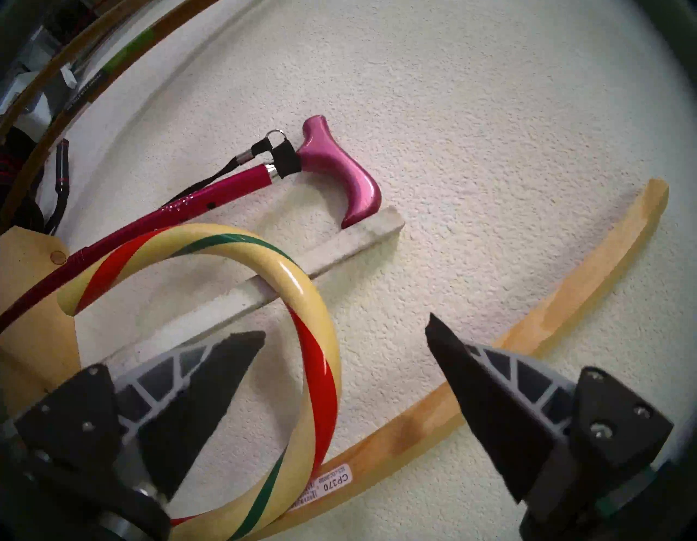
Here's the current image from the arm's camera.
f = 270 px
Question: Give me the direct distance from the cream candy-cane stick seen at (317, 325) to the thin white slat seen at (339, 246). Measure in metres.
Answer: Roughly 0.063 m.

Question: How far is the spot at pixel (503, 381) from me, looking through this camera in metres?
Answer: Roughly 0.068 m.

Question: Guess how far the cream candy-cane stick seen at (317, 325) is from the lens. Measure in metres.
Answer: Roughly 0.151 m.

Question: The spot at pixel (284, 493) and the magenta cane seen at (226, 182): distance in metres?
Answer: Roughly 0.218 m.

